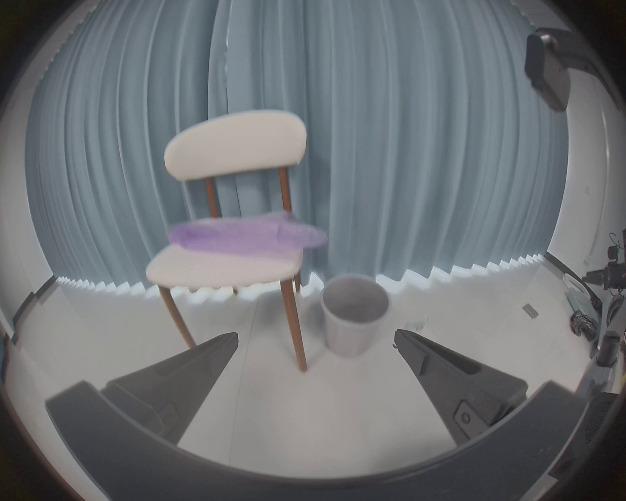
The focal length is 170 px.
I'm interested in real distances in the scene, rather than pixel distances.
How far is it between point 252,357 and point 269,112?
87.5 centimetres

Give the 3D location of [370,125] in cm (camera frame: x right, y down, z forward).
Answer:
(21.5, -47.2, 52.6)

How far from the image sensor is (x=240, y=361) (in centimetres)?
53.4

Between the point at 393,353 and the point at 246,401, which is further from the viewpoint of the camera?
the point at 393,353

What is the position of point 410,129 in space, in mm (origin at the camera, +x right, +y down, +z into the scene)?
(393, -492, 527)

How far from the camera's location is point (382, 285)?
0.895m

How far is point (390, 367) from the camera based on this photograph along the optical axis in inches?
19.90

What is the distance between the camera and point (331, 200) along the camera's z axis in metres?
0.641

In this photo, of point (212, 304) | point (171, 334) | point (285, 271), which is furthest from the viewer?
point (212, 304)

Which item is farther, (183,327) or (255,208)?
(255,208)

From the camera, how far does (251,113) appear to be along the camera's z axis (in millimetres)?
450

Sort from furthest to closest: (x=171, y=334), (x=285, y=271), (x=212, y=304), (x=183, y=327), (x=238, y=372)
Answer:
(x=212, y=304) → (x=171, y=334) → (x=238, y=372) → (x=183, y=327) → (x=285, y=271)

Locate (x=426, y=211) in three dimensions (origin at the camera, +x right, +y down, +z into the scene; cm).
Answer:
(58.1, -20.3, 75.2)

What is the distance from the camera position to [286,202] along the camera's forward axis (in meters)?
0.642

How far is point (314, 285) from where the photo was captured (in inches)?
36.40

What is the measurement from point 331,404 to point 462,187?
3.640 ft

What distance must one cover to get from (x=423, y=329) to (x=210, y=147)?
42.91 inches

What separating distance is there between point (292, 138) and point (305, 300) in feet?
2.303

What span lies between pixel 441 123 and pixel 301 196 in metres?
0.729

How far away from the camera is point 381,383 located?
1.502ft

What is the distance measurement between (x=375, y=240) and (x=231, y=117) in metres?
0.736

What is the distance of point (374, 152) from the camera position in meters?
0.571

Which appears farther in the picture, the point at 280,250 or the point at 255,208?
the point at 255,208
